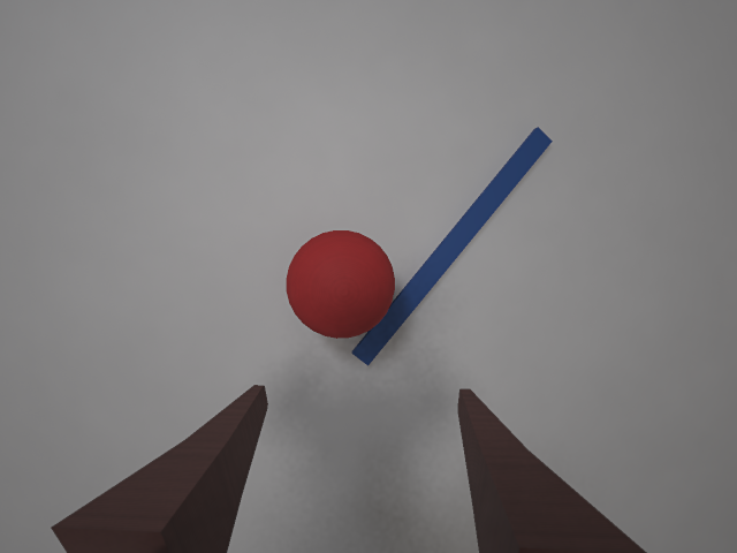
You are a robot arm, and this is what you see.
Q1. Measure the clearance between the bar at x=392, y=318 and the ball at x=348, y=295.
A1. 1.7cm

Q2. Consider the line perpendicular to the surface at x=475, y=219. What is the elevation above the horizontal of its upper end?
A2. 90 degrees

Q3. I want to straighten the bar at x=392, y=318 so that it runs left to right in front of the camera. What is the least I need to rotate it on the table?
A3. 50 degrees

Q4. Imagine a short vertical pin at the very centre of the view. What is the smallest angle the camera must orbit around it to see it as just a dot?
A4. 10 degrees

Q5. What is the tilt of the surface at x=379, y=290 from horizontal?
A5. 38 degrees

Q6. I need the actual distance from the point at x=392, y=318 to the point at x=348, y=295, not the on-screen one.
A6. 7.8cm

